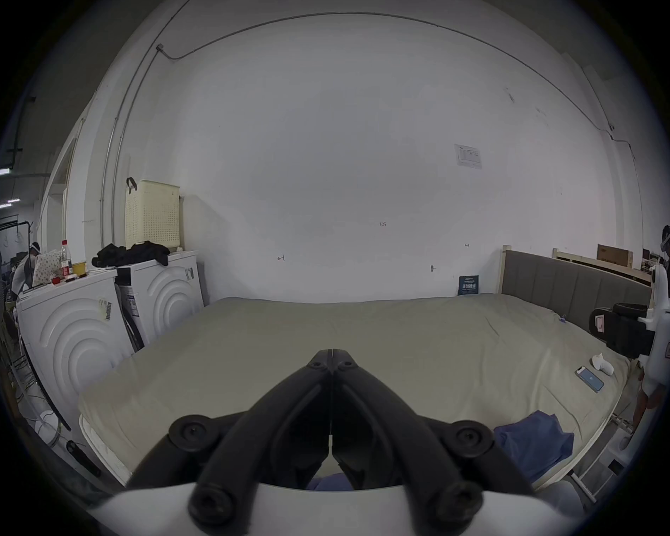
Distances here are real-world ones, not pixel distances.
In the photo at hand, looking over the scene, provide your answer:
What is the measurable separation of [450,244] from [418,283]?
0.345 m

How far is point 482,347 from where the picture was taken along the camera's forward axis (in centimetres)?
57.4

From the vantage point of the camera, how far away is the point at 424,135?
1.053 metres

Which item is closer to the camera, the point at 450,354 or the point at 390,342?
the point at 450,354

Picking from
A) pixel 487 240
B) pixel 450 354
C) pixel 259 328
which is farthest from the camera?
pixel 487 240

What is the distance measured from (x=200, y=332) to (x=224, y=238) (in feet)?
2.337

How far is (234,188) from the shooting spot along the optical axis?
117.3 centimetres

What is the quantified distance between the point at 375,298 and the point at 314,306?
0.402 meters

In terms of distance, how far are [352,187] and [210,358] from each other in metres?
1.132

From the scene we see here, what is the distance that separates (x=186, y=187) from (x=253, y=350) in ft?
4.432

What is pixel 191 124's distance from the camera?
1.077m

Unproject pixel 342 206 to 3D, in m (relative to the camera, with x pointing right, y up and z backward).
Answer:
(0.047, 0.372, -1.168)

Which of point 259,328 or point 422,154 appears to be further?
point 422,154

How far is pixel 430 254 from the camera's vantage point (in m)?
1.194

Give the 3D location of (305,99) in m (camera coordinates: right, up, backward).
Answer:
(-0.198, 1.146, -1.038)

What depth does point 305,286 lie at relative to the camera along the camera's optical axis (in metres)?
1.264

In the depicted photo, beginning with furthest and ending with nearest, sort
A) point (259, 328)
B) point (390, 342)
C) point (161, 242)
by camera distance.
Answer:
point (161, 242) → point (259, 328) → point (390, 342)

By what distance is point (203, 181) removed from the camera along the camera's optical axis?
1.168 m

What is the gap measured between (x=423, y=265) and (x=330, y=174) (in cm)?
81.9

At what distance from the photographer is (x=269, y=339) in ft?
2.432

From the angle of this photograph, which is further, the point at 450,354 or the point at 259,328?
the point at 259,328

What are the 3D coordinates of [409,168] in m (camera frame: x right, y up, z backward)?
(0.465, 0.623, -1.105)

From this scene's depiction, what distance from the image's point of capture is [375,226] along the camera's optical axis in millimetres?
1179
